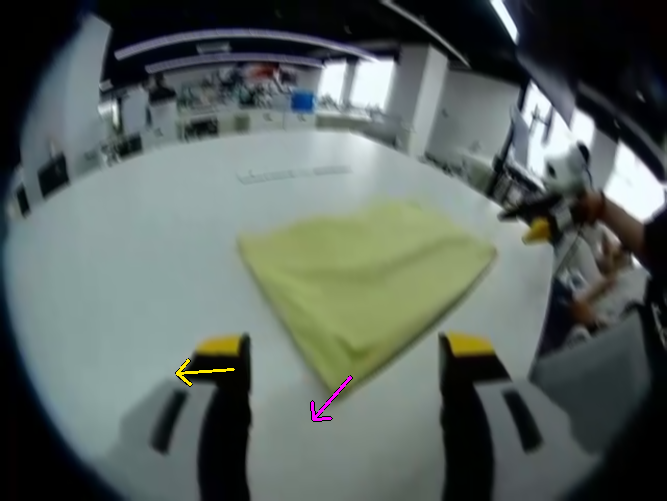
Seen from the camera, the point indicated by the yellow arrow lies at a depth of 123mm.
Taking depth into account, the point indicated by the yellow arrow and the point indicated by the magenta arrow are 120mm apart.
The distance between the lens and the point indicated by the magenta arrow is 126mm.
